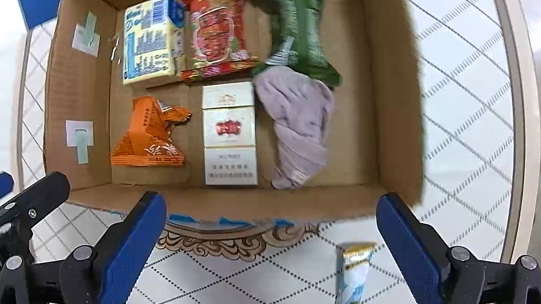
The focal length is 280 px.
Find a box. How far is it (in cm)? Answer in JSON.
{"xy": [154, 43], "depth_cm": 25.9}
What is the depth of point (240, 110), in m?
0.278
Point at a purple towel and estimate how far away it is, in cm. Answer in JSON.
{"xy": [300, 103], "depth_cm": 22.6}
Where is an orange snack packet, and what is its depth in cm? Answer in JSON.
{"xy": [146, 144], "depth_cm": 24.6}
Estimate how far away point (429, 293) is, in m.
0.060
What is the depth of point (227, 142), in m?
0.278
